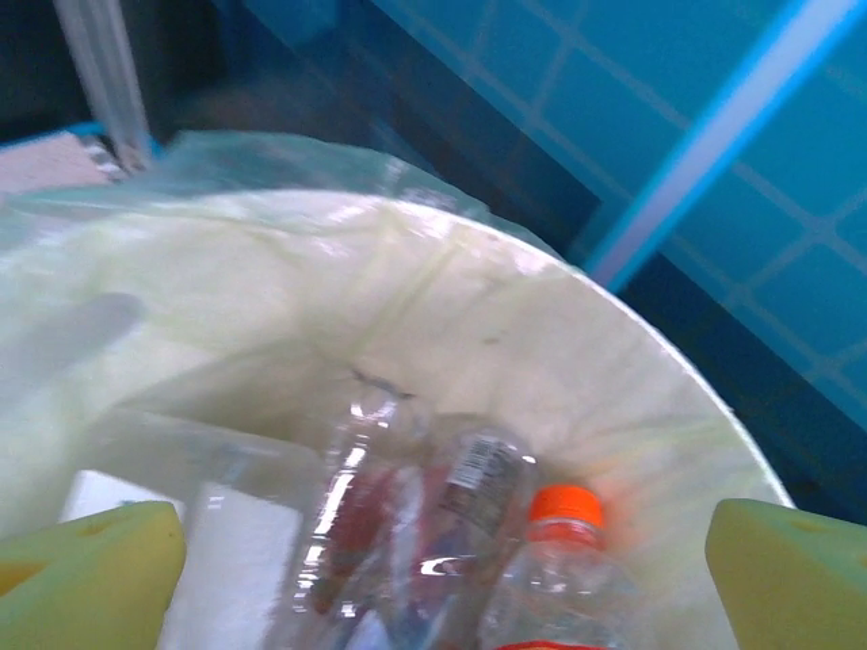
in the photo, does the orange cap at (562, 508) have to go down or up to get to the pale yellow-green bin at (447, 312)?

up

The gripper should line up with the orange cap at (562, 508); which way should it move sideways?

right

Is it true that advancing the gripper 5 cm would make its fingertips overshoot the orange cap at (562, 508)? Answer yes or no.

no

